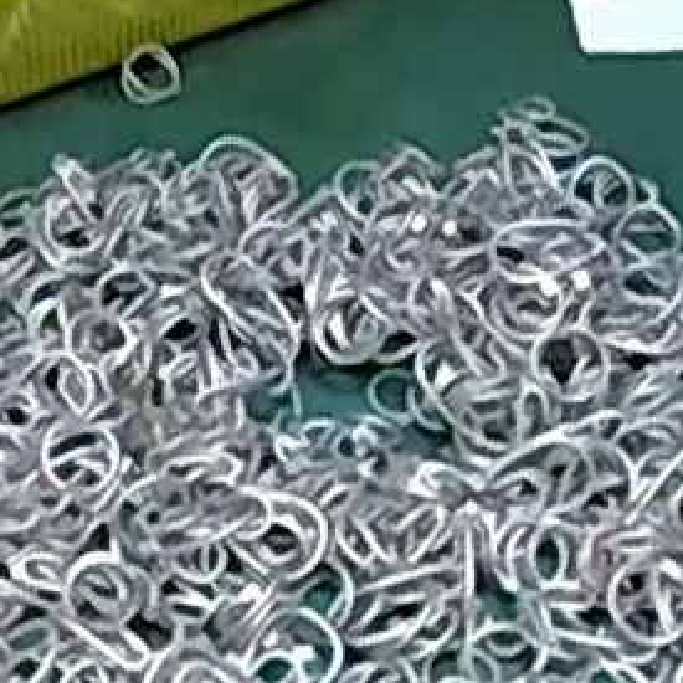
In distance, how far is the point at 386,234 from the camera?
53.6 cm

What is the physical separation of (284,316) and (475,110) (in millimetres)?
144

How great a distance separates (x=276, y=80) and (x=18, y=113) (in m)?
0.10

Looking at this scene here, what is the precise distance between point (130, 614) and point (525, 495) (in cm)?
11.5

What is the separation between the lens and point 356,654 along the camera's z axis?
17.66 inches

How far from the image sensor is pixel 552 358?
1.670ft

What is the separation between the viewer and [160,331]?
1.702ft

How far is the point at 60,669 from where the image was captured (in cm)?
44.3

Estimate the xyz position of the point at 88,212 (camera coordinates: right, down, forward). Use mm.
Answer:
(-82, -42, 559)

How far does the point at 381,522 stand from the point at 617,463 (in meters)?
0.07

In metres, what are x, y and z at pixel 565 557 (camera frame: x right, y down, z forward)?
(0.060, 0.058, 0.468)

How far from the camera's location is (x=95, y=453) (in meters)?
0.48

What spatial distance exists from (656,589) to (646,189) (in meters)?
0.17

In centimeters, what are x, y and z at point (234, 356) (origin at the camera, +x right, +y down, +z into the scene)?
(-3.2, 0.4, 51.5)

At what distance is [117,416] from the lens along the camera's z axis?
1.606 feet

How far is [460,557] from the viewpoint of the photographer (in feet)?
1.51

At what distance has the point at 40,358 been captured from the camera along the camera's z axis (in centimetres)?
51.6
